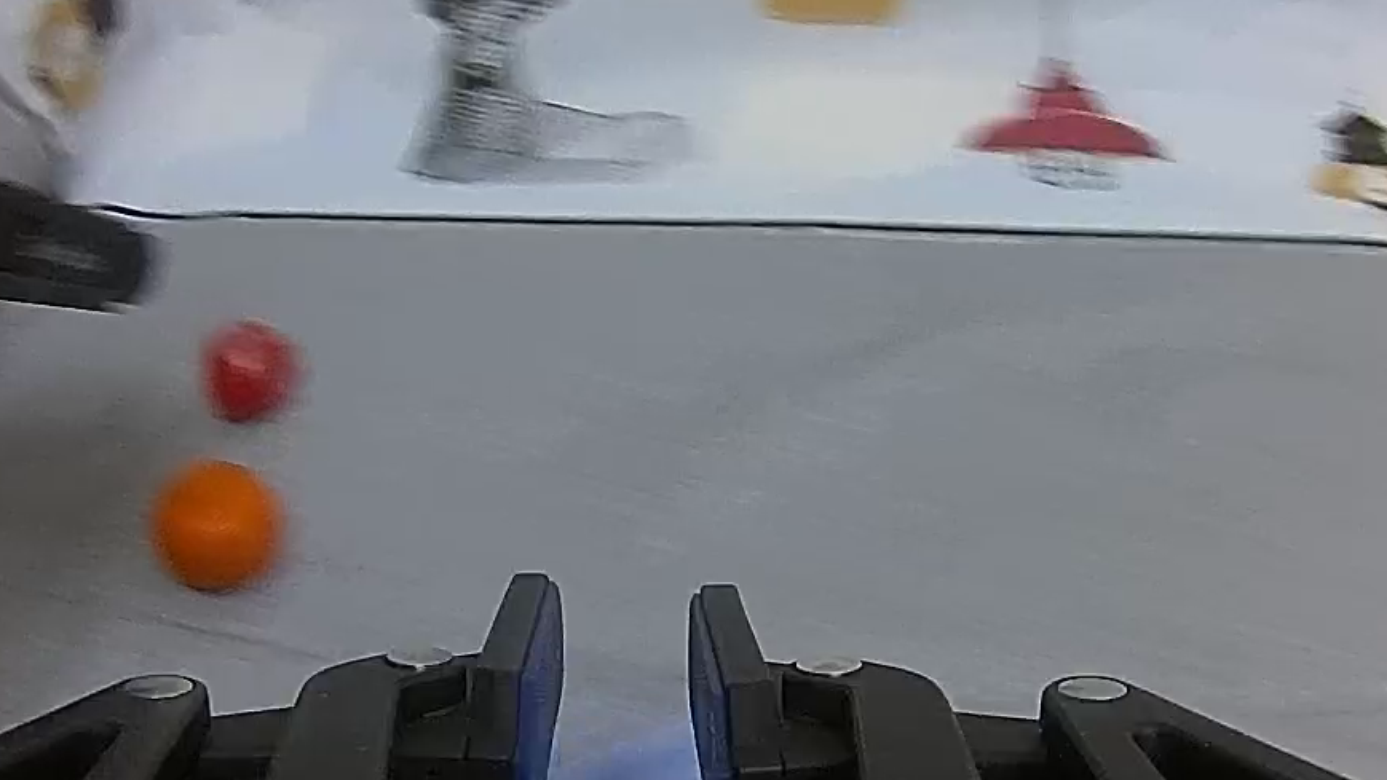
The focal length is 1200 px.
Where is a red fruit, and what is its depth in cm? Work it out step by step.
Pixel: (251, 366)
Endpoints: (248, 321), (253, 420)
Apparent span = sqrt((253 - 248)^2 + (420 - 321)^2) = 99 px
True span ≈ 3.3 cm
Depth = focal length * true span / apparent span = 1200 * 3.3 / 99 = 40.0 cm
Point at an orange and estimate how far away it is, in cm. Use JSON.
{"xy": [216, 525], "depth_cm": 32.5}
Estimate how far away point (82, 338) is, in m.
0.438
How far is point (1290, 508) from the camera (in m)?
0.307
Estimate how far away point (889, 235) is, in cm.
43.9
